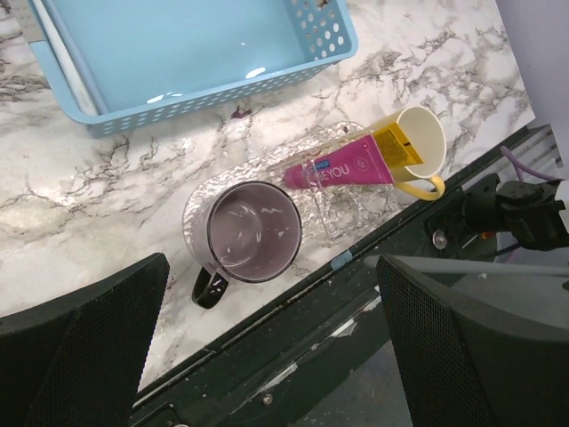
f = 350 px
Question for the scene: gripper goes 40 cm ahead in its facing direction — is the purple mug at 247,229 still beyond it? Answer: no
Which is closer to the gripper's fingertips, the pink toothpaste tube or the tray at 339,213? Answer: The closer one is the pink toothpaste tube.
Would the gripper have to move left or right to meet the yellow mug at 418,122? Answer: Hmm, right.
